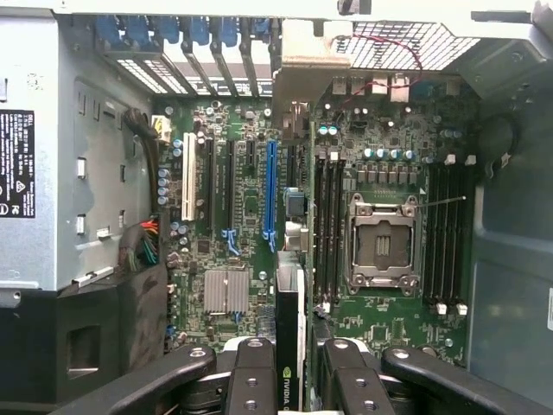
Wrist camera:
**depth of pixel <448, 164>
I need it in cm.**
32.9 cm.

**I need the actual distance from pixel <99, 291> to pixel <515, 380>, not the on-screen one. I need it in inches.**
12.9 in.

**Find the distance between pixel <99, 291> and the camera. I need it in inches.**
8.8 in.

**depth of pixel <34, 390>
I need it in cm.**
20.7 cm.

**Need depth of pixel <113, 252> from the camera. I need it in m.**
0.276 m.

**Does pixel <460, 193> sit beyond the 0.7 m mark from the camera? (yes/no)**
No.

